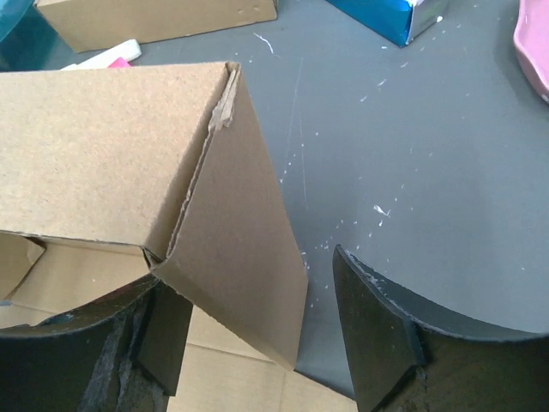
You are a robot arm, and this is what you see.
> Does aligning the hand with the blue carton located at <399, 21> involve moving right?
yep
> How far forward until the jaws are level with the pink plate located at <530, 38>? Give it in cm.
around 19.1 centimetres
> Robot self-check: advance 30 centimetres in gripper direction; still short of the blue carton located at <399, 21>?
nope
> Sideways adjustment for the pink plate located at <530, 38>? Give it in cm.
20.7 centimetres to the right
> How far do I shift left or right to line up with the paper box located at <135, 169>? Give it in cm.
2.9 centimetres to the left
